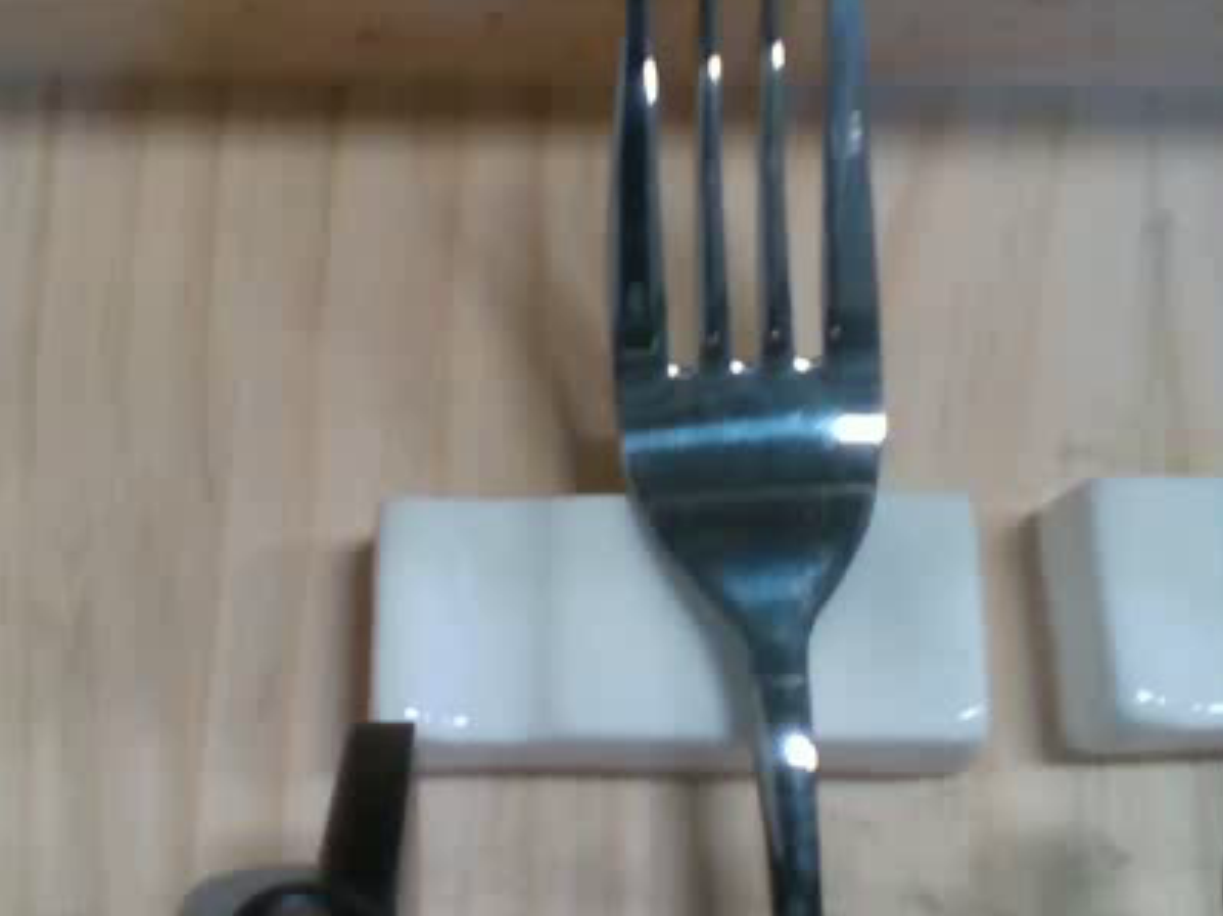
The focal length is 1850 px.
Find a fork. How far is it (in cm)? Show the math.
Pixel: (755, 461)
Endpoints: (643, 508), (873, 495)
Size in the image = √((873 − 643)² + (508 − 495)²) = 230 px
True size ≈ 2.7 cm
Distance = focal length × true size / size in the image = 1850 × 2.7 / 230 = 21.7 cm
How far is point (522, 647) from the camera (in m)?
0.22
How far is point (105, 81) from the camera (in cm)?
26.7
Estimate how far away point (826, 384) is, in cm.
22.3
